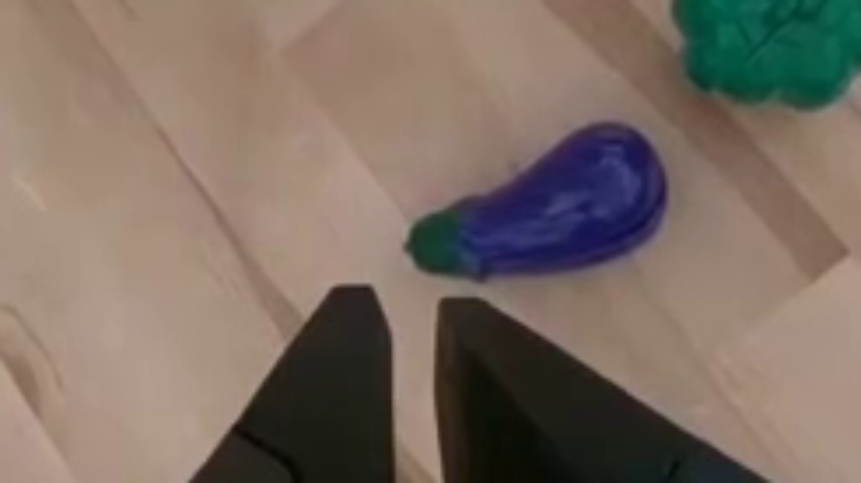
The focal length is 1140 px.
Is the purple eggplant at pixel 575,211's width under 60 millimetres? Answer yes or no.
yes
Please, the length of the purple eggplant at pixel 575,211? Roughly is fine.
~63 millimetres
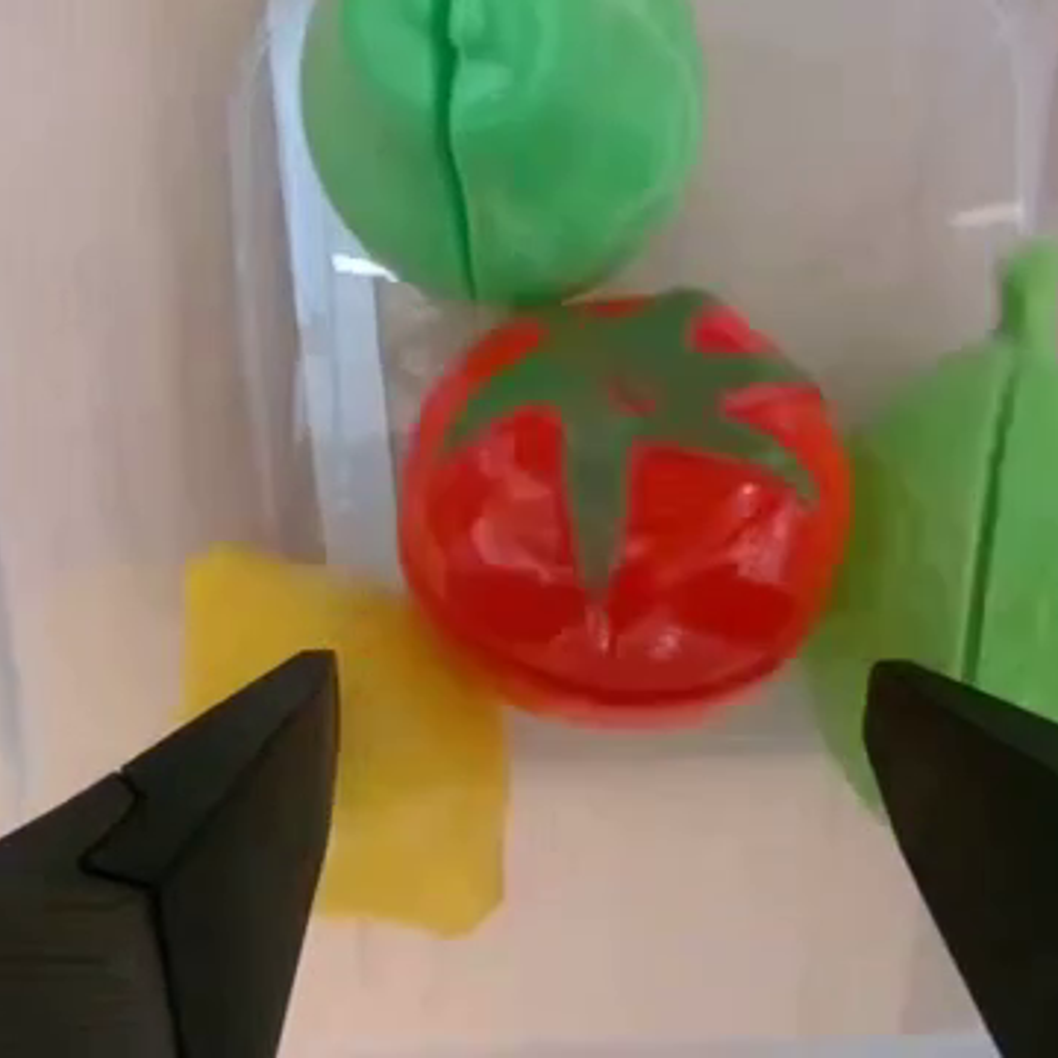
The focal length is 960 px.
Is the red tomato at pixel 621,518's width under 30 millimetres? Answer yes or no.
no
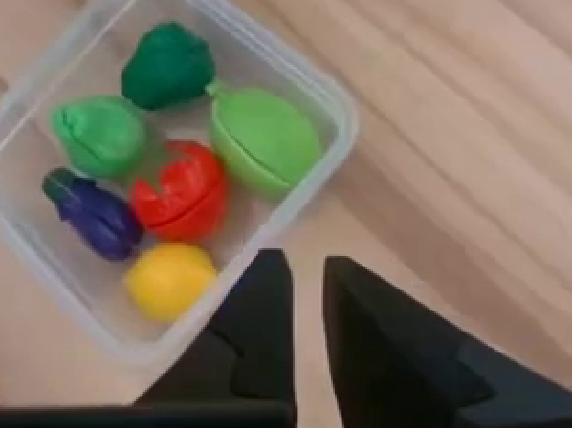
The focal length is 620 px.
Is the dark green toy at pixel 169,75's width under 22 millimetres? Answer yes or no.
no
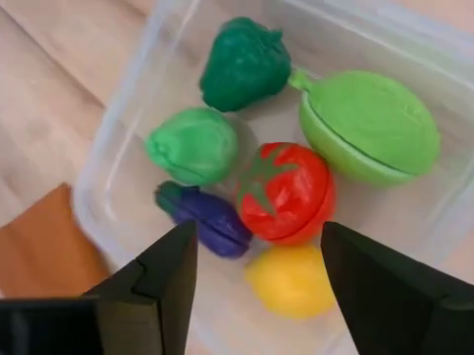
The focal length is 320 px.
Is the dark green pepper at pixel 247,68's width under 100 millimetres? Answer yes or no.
yes
